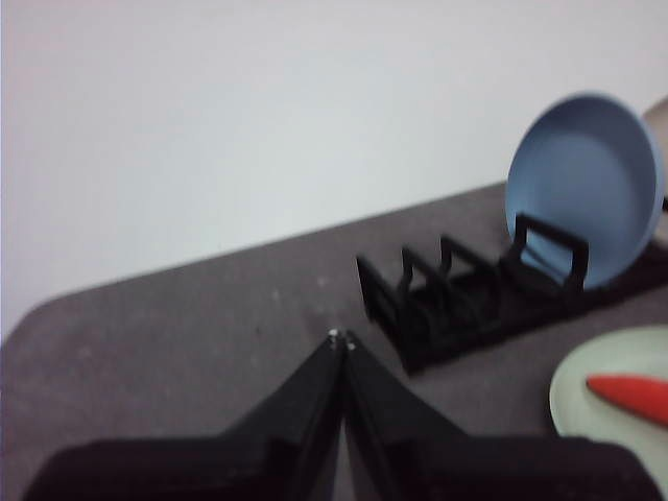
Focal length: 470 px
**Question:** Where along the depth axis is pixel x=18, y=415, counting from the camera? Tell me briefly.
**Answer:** That's 481 millimetres.

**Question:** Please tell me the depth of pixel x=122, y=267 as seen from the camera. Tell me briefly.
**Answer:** Around 761 millimetres.

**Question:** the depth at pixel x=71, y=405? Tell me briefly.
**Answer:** 481 millimetres from the camera.

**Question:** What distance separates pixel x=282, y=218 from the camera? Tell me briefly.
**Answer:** Roughly 802 millimetres from the viewpoint.

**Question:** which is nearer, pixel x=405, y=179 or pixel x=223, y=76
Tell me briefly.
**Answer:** Pretty sure it's pixel x=223, y=76.

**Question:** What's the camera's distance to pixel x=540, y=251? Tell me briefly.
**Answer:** That's 549 millimetres.

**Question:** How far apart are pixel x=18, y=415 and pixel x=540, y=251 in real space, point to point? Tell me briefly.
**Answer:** roughly 586 millimetres

